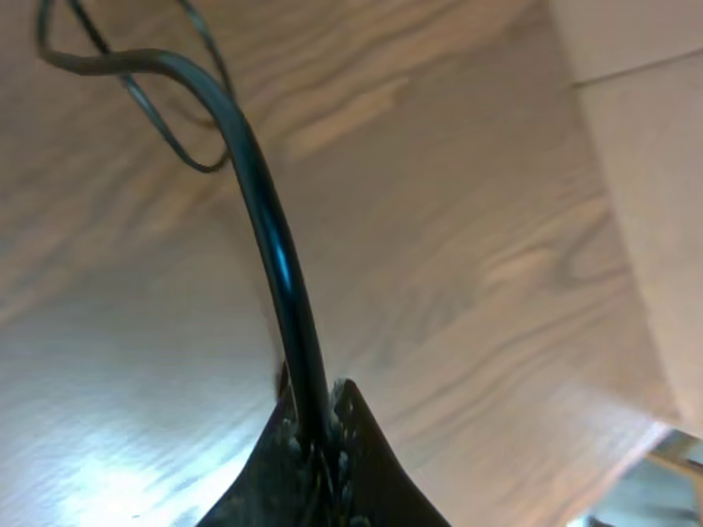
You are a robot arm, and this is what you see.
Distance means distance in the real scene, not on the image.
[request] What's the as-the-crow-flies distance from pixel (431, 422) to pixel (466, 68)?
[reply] Roughly 11.7 in
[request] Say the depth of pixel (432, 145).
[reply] Roughly 15.3 in
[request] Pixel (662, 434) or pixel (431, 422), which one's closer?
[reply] Pixel (431, 422)
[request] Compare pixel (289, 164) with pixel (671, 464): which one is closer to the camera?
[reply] Pixel (289, 164)
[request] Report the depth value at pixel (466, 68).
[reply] Roughly 15.6 in
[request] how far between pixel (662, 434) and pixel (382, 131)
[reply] Roughly 18.0 in
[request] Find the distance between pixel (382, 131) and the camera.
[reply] Roughly 14.6 in
